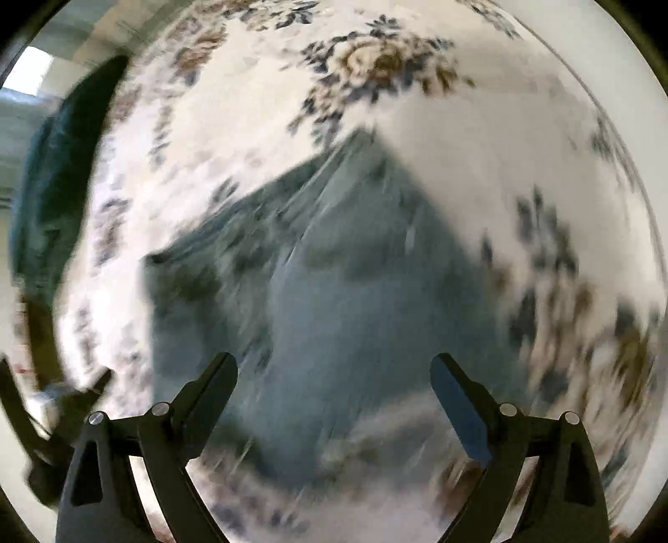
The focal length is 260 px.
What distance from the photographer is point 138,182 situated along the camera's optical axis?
0.659 feet

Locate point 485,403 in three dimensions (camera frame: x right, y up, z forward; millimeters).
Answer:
(50, -41, 67)

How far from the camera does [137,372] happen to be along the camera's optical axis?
7.33 inches

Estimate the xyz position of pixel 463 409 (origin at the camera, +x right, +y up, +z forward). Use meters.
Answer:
(0.045, -0.044, 0.073)

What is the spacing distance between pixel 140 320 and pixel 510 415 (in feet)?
0.869

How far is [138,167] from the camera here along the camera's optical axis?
0.204m

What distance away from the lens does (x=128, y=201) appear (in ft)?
0.676

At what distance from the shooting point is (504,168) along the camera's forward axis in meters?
0.112

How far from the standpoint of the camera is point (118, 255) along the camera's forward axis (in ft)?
0.680

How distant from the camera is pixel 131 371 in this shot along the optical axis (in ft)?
0.628

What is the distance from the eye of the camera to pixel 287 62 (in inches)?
5.83

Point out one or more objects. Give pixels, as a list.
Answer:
- pants [334, 272]
